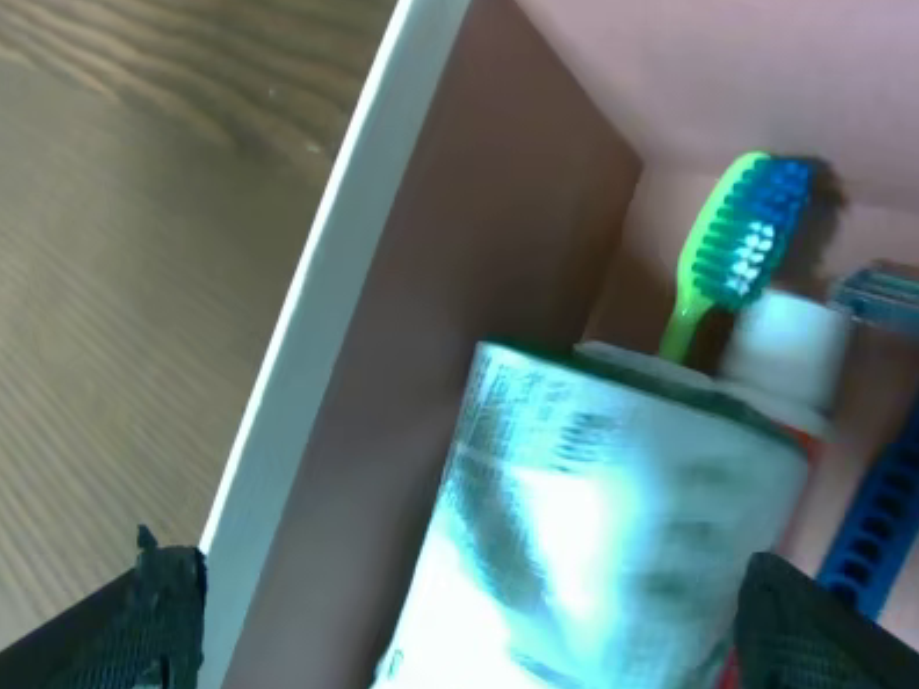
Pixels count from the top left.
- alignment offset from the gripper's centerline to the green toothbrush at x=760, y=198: 52 mm to the right / 38 mm up.
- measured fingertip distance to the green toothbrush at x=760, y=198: 89 mm.
